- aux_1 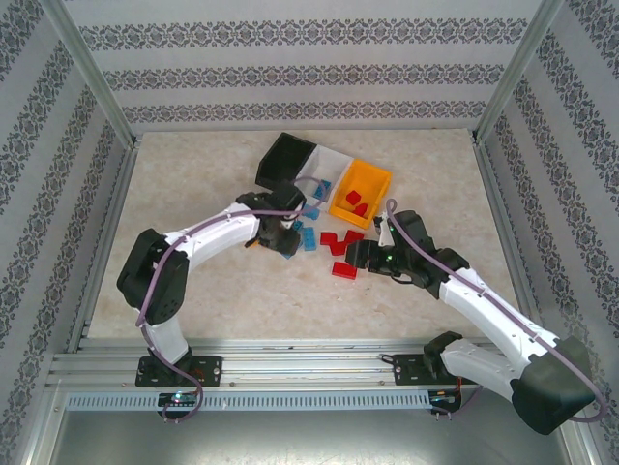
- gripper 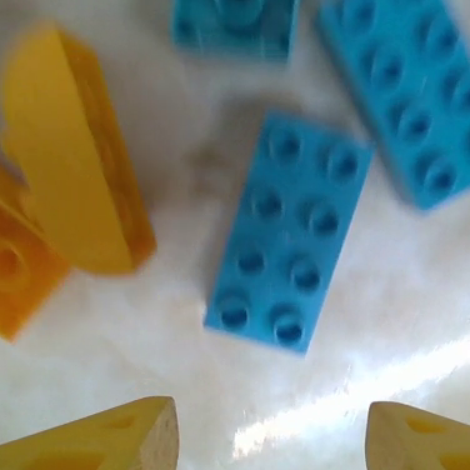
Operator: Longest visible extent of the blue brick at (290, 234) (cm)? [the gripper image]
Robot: 6.3 cm
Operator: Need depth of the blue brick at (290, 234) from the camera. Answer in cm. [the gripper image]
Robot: 13.7 cm
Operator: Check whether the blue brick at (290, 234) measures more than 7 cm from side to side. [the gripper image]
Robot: Nope
